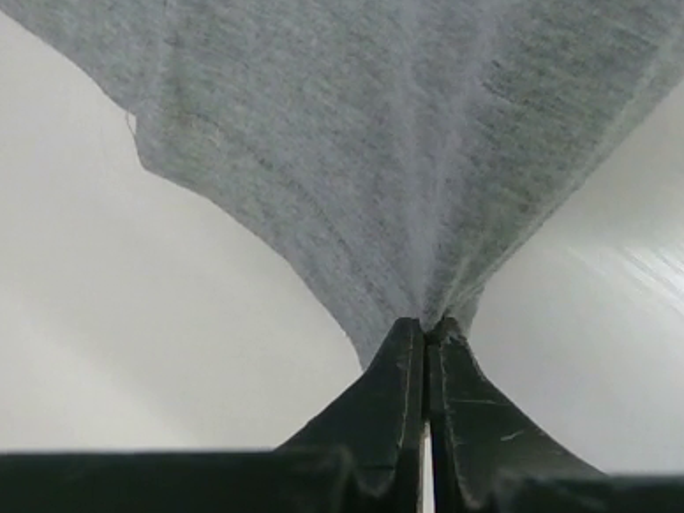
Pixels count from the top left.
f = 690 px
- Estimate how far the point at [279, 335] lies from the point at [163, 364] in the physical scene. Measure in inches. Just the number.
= 2.4
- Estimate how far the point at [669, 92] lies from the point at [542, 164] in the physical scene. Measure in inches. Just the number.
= 1.1
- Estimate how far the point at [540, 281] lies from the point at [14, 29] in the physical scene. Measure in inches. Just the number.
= 6.8
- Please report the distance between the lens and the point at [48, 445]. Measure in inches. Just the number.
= 13.3
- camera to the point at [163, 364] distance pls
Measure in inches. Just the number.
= 10.4
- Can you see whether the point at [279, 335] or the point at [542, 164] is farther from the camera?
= point at [279, 335]
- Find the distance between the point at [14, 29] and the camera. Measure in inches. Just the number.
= 8.6
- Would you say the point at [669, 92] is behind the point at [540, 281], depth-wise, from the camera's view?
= no
